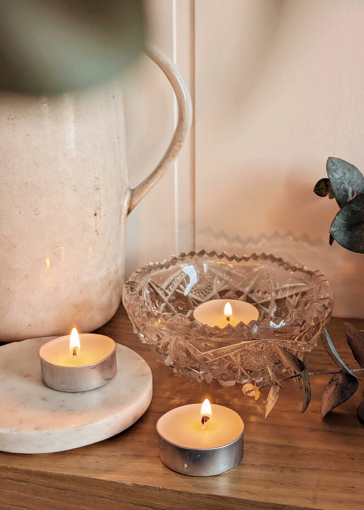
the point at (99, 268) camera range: 16.8in
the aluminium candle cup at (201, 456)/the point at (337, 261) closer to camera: the aluminium candle cup at (201, 456)
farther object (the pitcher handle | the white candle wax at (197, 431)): the pitcher handle
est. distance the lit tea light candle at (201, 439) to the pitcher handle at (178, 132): 7.5in
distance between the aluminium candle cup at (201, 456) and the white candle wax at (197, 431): 0.7in
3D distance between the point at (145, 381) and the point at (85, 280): 3.5in
